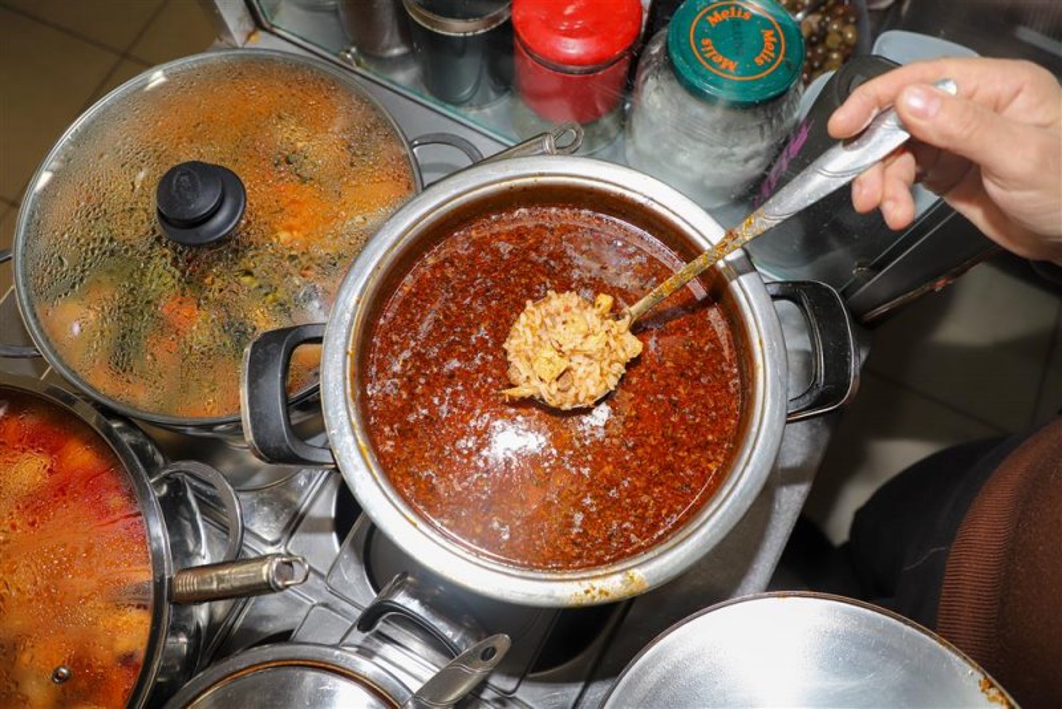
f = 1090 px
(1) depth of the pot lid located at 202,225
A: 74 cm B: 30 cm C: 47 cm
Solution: A: 74 cm
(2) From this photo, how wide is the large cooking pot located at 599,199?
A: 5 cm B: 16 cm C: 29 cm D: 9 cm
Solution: C: 29 cm
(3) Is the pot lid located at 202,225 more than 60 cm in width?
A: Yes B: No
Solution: B: No
